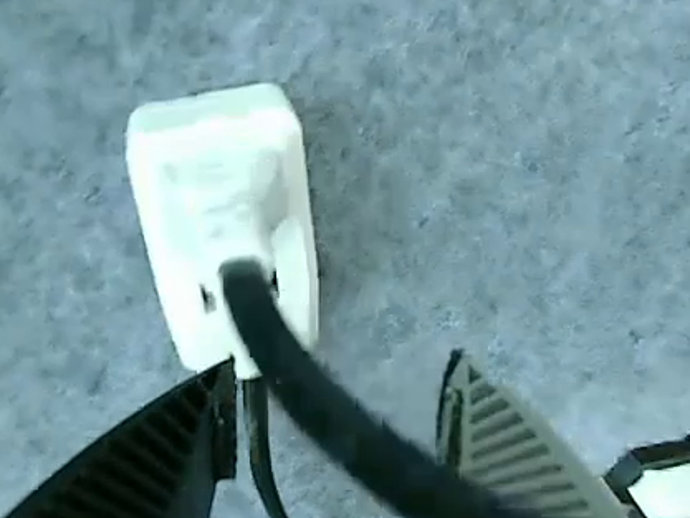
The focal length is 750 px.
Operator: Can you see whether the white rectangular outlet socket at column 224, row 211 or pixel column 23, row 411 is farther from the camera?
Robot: Pixel column 23, row 411.
